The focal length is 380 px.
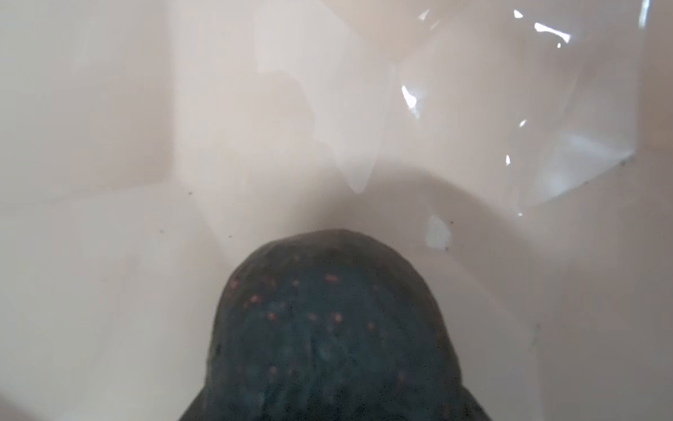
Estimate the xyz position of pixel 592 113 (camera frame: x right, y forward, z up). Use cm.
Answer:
(6.5, 9.8, 2.4)

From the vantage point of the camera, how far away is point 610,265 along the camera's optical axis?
109 millimetres

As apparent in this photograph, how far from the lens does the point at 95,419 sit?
101 mm

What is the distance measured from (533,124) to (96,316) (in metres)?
0.12

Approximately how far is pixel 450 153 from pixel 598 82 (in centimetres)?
3.9

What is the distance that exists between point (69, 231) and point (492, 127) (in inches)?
4.34

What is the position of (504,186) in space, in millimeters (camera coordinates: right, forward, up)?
(48, 112, 7)

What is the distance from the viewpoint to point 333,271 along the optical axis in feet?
0.24

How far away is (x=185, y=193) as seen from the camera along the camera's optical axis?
0.10 m

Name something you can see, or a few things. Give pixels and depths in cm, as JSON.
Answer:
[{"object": "bowl", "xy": [287, 112], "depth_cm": 10.1}]

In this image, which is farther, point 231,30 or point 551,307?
point 551,307

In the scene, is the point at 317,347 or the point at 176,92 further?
the point at 176,92

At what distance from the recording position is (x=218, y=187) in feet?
0.34

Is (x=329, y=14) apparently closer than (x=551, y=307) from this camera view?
Yes

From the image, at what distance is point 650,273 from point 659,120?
0.04m

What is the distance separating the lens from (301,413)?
0.221ft

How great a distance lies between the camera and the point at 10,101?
7.4 centimetres

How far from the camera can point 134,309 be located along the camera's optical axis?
0.10 m
